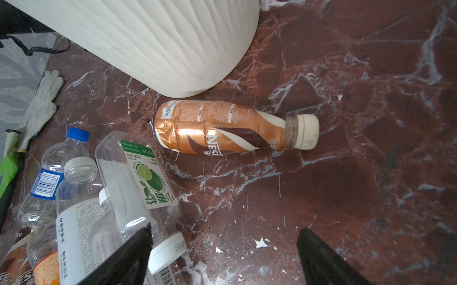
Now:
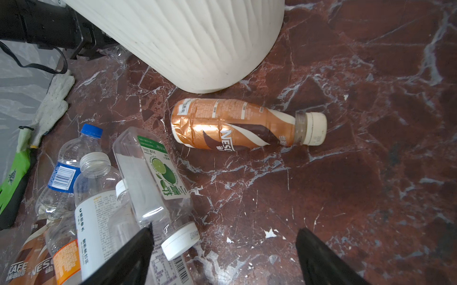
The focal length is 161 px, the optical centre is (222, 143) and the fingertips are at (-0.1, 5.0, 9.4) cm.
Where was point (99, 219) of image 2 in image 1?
[81, 230]
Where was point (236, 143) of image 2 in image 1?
[224, 148]
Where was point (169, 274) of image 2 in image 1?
out of view
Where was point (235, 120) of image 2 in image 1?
[221, 124]
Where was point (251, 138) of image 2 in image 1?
[239, 142]
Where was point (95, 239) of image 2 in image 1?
[75, 252]
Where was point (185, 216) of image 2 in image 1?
[171, 226]
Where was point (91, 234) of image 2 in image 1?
[72, 245]
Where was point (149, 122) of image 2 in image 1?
[137, 125]
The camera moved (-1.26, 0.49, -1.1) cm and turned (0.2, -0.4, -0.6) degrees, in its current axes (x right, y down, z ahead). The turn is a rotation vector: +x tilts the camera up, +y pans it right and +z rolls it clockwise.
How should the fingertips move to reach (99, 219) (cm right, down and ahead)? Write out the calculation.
Match in image 1: (81, 230)
Lens distortion: small
With the camera's turn undone = (81, 230) rotated by (-0.2, 0.4, 0.6) degrees = (82, 229)
Shift in x = 82 - 99 = -17 px
Pixels from centre = 82 - 222 = -140 px
Depth = (focal length * move right - pixels from centre * move ahead) / shift = (161 * (-1.26) - (-140) * (-1.1)) / (-17) = (-202.86 - 154) / (-17) = -356.86 / (-17) = 21.0 cm
Right of the camera: about -16.0 cm
Down from the camera: about 9.3 cm
From the fingertips = (right, down, depth) - fingertips = (-16.0, 9.3, 21.0) - (-0.1, 5.0, 9.4) = (-15.9, 4.3, 11.6) cm
If I closed now, would that point be between the fingertips? no
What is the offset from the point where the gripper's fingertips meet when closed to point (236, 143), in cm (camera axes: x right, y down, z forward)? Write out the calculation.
Match in image 1: (224, 148)
Lens distortion: small
With the camera's turn undone = (224, 148) rotated by (-0.2, 0.4, 0.6) degrees = (225, 149)
Shift in x = 225 - 236 = -11 px
Pixels from centre = 225 - 222 = 3 px
Depth = (focal length * move right - pixels from centre * move ahead) / shift = (161 * (-1.26) - 3 * (-1.1)) / (-11) = (-202.86 - (-3.3)) / (-11) = -199.56 / (-11) = 18.1 cm
Right of the camera = (x - centre x) * depth / focal length = (236 - 222) * 18.1 / 161 = 1.6 cm
Down from the camera = (y - centre y) * depth / focal length = (143 - 143) * 18.1 / 161 = 0.0 cm
From the fingertips = (right, down, depth) - fingertips = (1.6, 0.0, 18.1) - (-0.1, 5.0, 9.4) = (1.7, -5.0, 8.7) cm
If I closed now, would that point be between the fingertips? no
